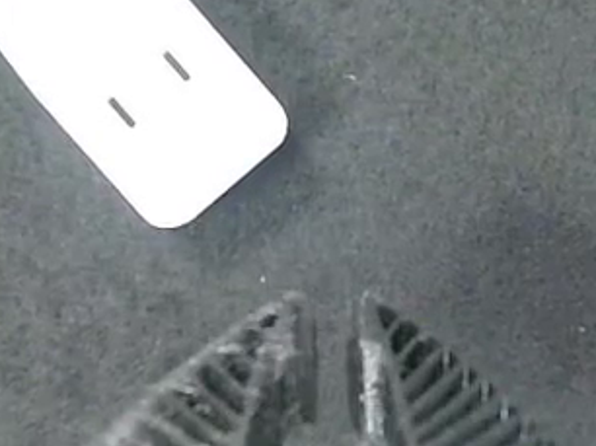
Behind the white two-slot block @ (133, 65), at a greater camera distance, sits the spot at (573, 390), by 2.3cm.
The z-distance from the camera to the spot at (236, 166) is 15.5cm.
From the viewpoint, the spot at (515, 24) is farther than the spot at (398, 369) by approximately 5.5cm.
